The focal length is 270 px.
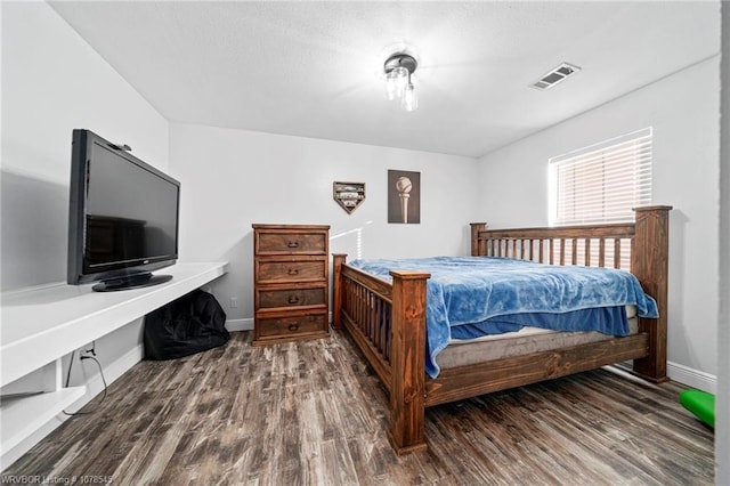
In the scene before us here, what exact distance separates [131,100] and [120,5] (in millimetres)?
949

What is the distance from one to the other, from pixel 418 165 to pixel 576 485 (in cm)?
331

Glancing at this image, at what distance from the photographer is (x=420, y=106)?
2516 mm

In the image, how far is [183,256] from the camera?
2916 mm

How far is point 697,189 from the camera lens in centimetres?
189

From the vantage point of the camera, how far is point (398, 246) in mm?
3662

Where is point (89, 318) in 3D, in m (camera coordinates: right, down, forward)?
(-1.02, 0.28, 1.01)

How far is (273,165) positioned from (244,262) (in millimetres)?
1156

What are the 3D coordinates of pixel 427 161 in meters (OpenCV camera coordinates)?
(0.86, -1.13, 3.78)

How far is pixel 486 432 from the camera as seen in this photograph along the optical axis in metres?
1.48

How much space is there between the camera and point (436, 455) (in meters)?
1.33

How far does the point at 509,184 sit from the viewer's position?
348 cm

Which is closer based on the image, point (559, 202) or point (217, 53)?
point (217, 53)

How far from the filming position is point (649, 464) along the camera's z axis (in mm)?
1282

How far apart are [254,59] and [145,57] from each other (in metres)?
0.75

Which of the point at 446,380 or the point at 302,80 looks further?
the point at 302,80

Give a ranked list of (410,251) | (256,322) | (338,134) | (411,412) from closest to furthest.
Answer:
(411,412) < (256,322) < (338,134) < (410,251)

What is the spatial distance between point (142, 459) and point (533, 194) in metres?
3.86

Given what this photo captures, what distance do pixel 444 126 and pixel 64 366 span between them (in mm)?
3531

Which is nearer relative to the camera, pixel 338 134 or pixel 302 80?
pixel 302 80

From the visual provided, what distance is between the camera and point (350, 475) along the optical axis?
1.22 m

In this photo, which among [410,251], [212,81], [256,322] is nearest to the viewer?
[212,81]

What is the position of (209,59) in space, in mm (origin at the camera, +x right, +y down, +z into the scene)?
(-1070, -1259, 1884)
